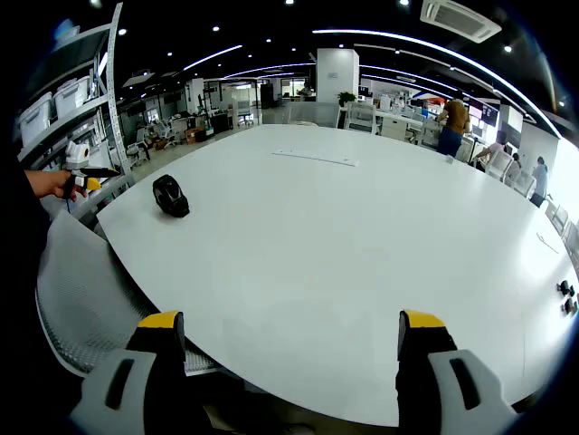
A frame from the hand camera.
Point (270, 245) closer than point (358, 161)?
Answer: yes
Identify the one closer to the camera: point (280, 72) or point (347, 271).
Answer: point (347, 271)
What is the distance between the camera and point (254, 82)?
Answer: 490.8 cm
